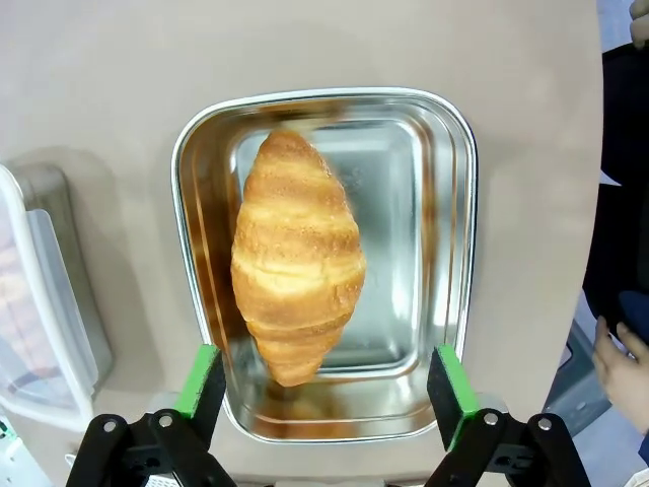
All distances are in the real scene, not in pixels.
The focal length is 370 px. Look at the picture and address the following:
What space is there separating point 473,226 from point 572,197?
0.352 feet

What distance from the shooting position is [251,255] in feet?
0.54

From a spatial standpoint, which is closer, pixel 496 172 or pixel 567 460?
pixel 567 460

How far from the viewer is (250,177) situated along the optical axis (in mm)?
170

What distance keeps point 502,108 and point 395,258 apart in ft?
0.35

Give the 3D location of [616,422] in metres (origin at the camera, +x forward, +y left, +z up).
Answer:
(1.458, -1.679, -0.992)

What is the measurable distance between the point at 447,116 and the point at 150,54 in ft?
0.55

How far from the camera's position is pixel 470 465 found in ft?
0.23

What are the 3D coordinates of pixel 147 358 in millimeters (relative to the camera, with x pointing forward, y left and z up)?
(245, 133, -81)

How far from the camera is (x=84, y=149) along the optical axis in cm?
19.4

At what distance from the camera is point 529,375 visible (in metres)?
0.24

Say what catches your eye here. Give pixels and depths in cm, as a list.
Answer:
- bread (297, 259): 16.2 cm
- open steel container (461, 203): 15.2 cm

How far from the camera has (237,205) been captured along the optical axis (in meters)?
0.19

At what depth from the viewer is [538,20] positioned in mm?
159

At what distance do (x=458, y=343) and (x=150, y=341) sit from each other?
0.21 meters

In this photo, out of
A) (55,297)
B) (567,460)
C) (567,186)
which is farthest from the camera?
(567,186)

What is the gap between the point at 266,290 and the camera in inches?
6.51

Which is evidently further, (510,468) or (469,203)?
(469,203)
